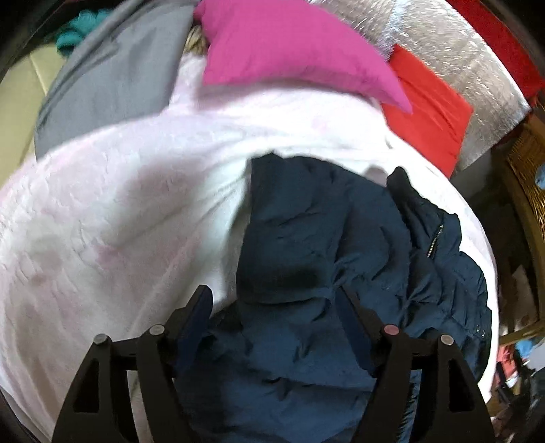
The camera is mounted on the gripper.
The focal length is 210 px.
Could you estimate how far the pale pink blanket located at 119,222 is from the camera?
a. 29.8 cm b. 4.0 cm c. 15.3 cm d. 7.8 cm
c
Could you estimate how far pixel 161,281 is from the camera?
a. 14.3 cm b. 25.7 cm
a
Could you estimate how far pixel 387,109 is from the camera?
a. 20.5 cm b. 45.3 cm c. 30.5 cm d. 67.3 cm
b
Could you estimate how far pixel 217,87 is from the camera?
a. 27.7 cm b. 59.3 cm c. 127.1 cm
a
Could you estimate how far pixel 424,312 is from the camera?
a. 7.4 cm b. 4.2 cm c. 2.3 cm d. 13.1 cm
d
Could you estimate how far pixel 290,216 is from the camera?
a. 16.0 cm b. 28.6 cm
a
